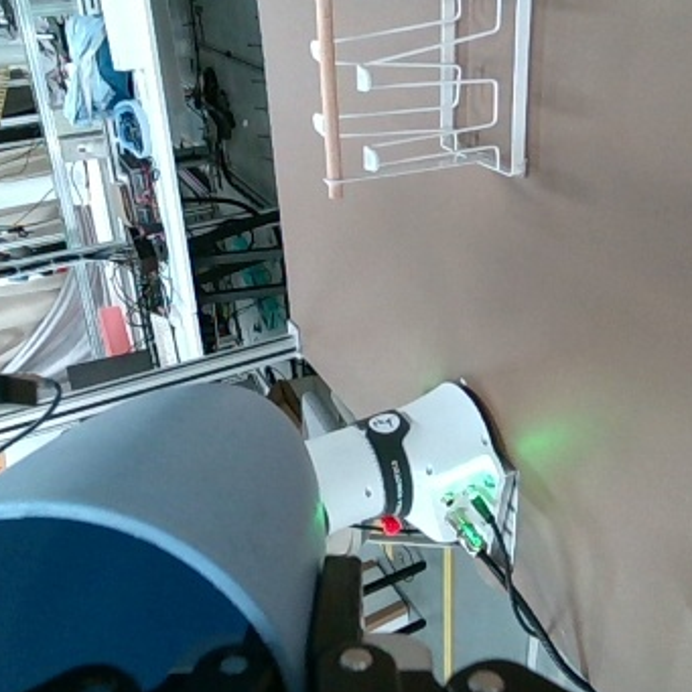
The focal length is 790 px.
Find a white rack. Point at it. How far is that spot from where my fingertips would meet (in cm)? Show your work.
Where the fingertips would meet: at (314, 597), depth ≈ 16.4 cm
White rack: at (439, 74), depth ≈ 90.0 cm
Ahead = object depth − fingertip depth = 90.0 − 16.4 = 73.6 cm
Right of the fingertips ≈ 9.4 cm
Down from the fingertips ≈ -33.2 cm
Total distance = √(ahead² + right² + down²) = √(73.6² + 9.4² + (-33.2)²) = 81.3 cm
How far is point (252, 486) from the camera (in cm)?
14.5
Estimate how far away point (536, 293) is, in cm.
83.2
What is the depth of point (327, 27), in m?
0.728
